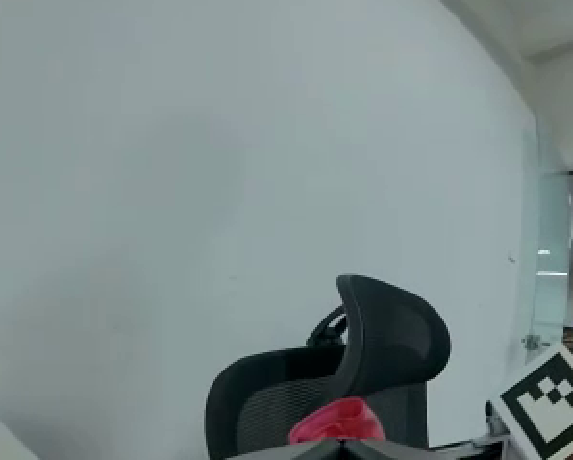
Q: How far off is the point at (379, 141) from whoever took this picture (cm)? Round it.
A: Maybe 88 cm.
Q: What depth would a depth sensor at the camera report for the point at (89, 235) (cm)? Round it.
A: Somewhere near 52 cm.
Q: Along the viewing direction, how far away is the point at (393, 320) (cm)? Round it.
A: I'd estimate 41 cm.
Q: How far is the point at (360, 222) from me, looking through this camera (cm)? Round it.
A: 80 cm, roughly.
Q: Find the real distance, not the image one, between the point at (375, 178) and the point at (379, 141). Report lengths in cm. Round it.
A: I get 13 cm.
